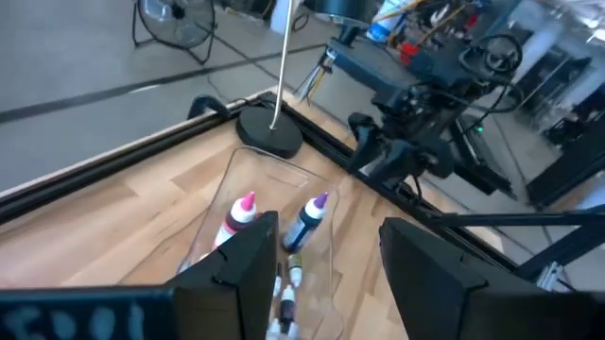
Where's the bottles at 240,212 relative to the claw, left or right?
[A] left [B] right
A
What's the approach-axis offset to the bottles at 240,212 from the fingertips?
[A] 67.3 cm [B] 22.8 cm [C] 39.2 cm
B
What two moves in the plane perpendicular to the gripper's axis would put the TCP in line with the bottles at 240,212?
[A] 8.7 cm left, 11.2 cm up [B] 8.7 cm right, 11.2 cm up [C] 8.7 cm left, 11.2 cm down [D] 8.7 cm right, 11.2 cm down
C
